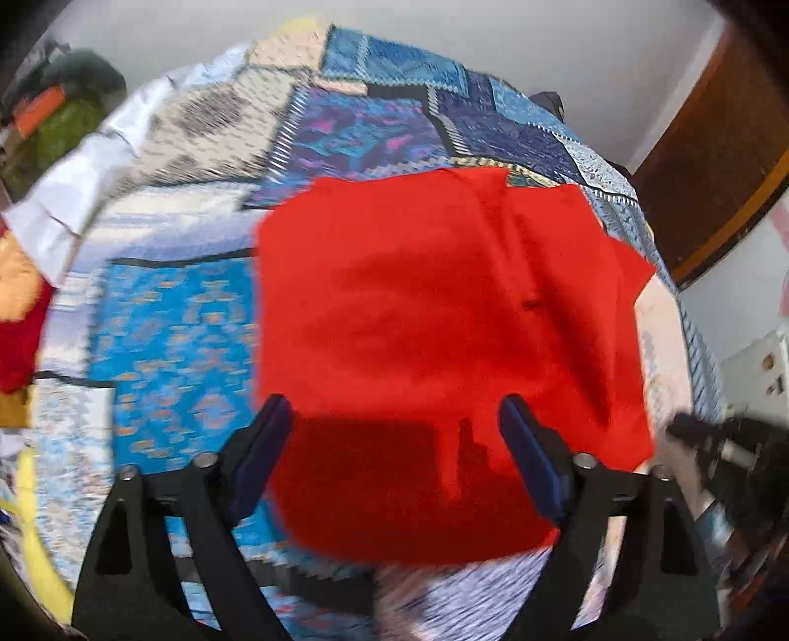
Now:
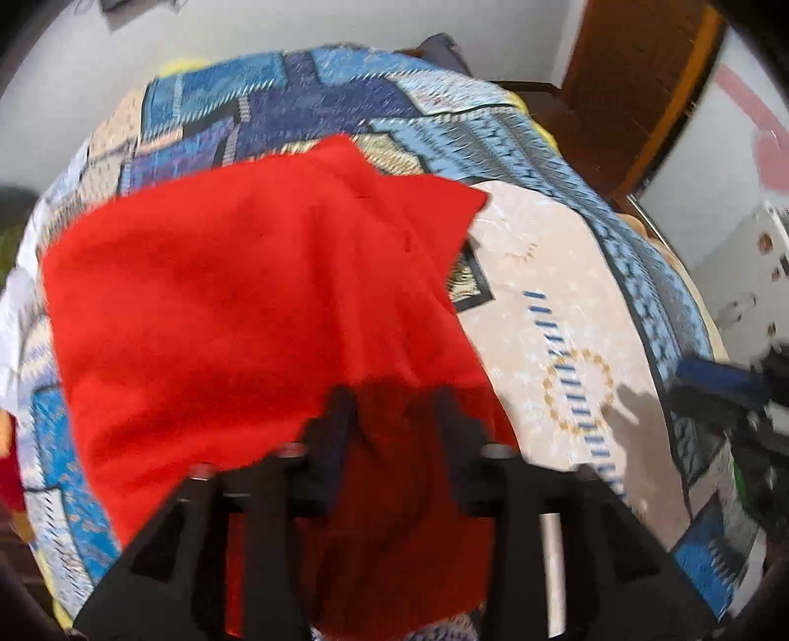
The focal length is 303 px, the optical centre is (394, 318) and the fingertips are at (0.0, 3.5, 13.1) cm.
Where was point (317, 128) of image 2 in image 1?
[531, 162]
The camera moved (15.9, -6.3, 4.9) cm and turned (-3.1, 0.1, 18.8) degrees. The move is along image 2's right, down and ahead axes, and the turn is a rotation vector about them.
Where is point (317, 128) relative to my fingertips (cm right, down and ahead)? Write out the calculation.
In image 1: (531, 162)
Lens distortion: too large to triangulate
Depth ≈ 23.7 cm
Right of the camera ≈ -7.2 cm
Down from the camera ≈ -17.8 cm
Offset = (right, down, depth) − fingertips = (-7.2, -17.8, 23.7) − (0.0, 3.5, 13.1) = (-7.2, -21.3, 10.6) cm
Between the fingers? no
